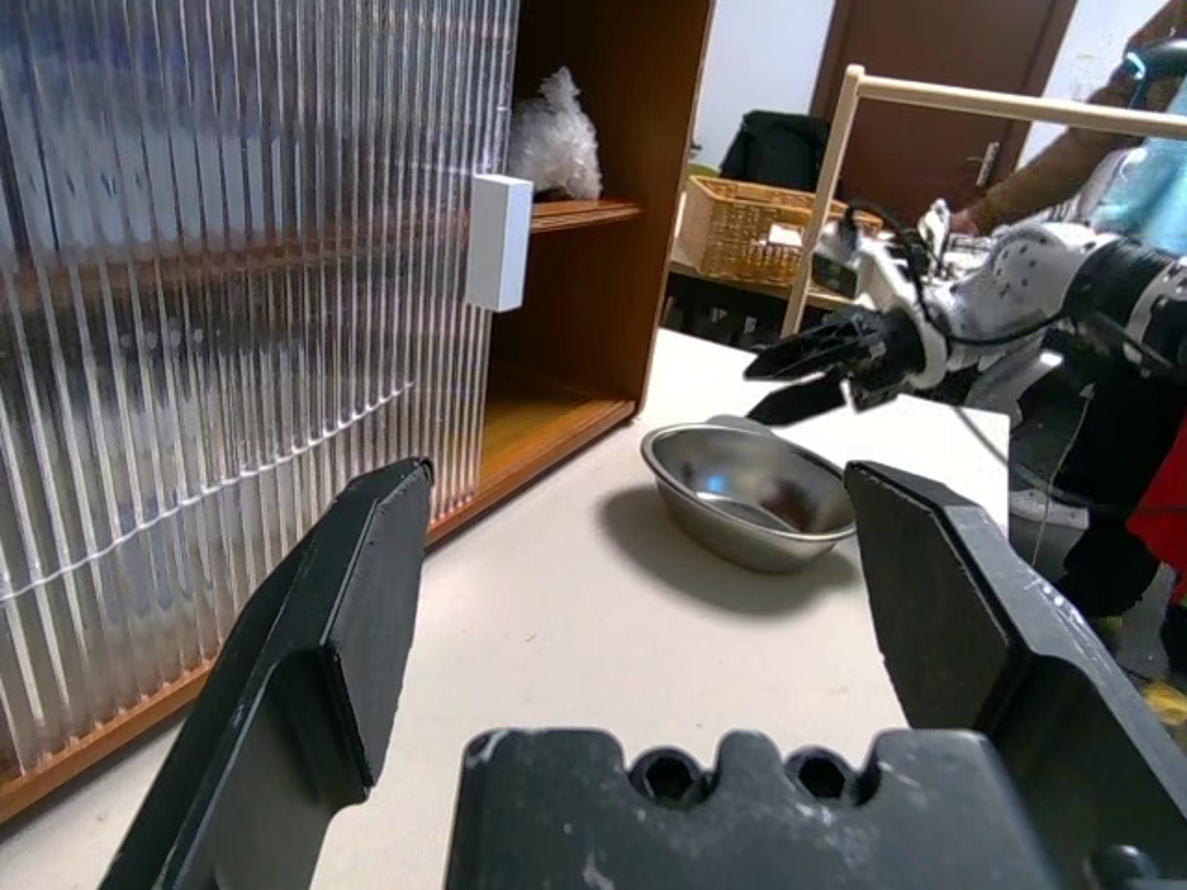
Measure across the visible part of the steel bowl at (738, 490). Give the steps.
Real size ≈ 12.6 cm
Opposite edges: (642, 444), (841, 540)
Apparent size = √((841 - 642)² + (540 - 444)²) = 221 px
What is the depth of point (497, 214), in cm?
32.5
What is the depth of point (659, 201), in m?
0.511
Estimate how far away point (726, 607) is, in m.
0.367
